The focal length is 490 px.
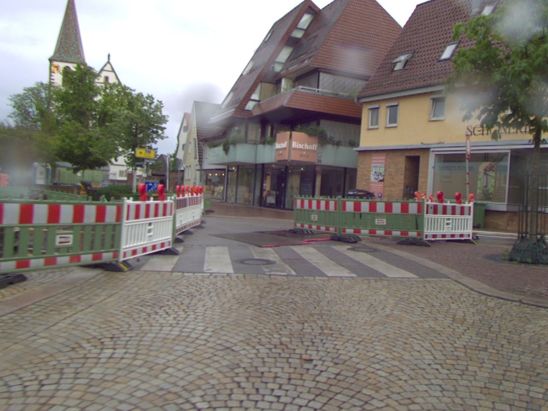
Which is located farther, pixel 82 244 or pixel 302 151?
pixel 302 151

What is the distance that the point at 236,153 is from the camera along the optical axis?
3324 cm

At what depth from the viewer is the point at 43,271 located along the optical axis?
677 centimetres

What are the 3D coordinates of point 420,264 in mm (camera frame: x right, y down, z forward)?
(2723, 1039, 9220)

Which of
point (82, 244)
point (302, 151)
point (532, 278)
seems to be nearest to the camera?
point (532, 278)

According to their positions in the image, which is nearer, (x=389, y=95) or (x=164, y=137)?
(x=389, y=95)

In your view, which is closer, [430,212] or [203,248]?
[203,248]

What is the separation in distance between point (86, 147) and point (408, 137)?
20334 mm

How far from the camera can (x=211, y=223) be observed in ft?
59.4

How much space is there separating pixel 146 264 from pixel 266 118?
2686 centimetres

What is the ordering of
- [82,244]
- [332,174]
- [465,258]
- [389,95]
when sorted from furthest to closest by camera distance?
[332,174], [389,95], [82,244], [465,258]

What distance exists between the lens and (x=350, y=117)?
102ft

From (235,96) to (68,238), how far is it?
23.7 m

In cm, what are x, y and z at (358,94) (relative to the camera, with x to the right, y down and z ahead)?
(457, -582, 2662)

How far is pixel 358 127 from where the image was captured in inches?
1254

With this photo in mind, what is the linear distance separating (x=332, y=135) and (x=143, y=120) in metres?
11.7

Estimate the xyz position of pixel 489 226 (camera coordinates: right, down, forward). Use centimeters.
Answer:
(910, 83, 2102)

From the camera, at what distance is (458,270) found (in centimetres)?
837

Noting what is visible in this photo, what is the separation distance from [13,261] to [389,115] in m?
22.1

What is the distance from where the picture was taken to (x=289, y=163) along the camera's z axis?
106 feet

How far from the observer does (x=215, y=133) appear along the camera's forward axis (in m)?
43.5

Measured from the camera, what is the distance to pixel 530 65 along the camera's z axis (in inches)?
359

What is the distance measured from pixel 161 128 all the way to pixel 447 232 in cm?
2152
